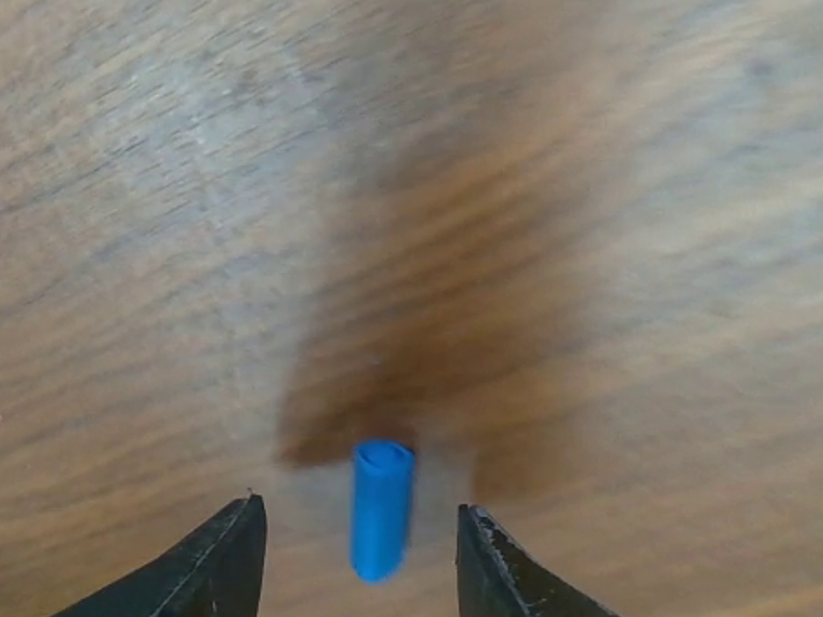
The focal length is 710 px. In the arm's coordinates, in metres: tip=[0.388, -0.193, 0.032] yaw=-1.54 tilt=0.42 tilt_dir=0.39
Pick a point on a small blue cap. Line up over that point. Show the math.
Small blue cap: at (381, 508)
Going straight down, the gripper lands at: (361, 507)
Gap right in the image ≈ 0.004 m
Gap up in the image ≈ 0.000 m
Image right, in the arm's axes = (cos(yaw), sin(yaw)) = (cos(-1.54), sin(-1.54)) = (0.031, -1.000)
Image up, in the arm's axes = (-sin(yaw), cos(yaw)) = (1.000, 0.031)
Move = gap right × image right + gap up × image up = 0.004 × (0.031, -1.000) + 0.000 × (1.000, 0.031) = (0.000, -0.004) m
Goal = tip + move = (0.388, -0.193) + (0.000, -0.004) = (0.388, -0.197) m
Length of the move = √(0.000² + (-0.004)²) = 0.004 m
Lined up before moving (within 0.02 m)? 0.004 < 0.02, so yes
